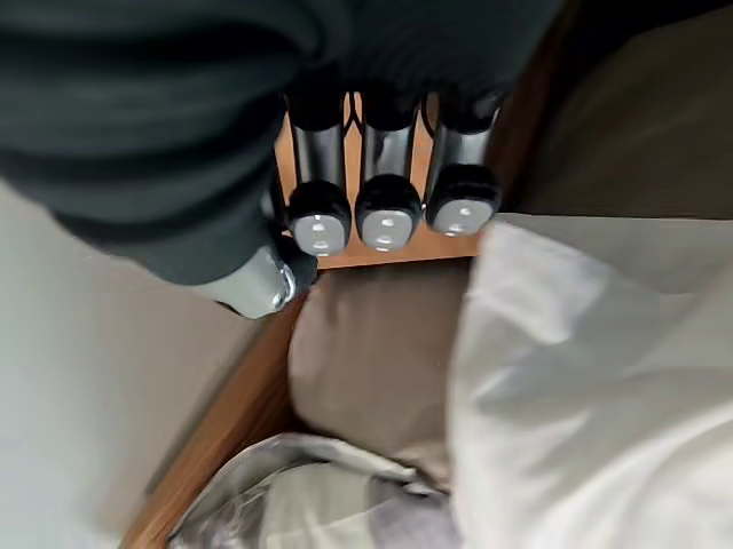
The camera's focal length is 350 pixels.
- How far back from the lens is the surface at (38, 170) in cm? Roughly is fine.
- The estimated depth of the surface at (38, 170) from the camera is 6 centimeters.
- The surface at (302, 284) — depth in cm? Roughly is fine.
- The z-distance from the camera to the surface at (302, 284) is 14 centimeters.
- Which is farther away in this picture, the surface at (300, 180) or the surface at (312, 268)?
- Between the surface at (300, 180) and the surface at (312, 268), the object deeper in the scene is the surface at (312, 268).
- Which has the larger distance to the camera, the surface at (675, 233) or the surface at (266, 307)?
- When the surface at (675, 233) and the surface at (266, 307) are compared by camera distance, the farther is the surface at (675, 233).
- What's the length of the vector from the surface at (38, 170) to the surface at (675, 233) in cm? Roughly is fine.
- Straight-line distance, the surface at (38, 170) to the surface at (675, 233): 27 centimeters.
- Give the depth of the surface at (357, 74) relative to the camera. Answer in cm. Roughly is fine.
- In camera coordinates, the surface at (357, 74) has a depth of 7 centimeters.
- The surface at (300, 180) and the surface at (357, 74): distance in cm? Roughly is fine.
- Taking depth into account, the surface at (300, 180) and the surface at (357, 74) are 5 centimeters apart.
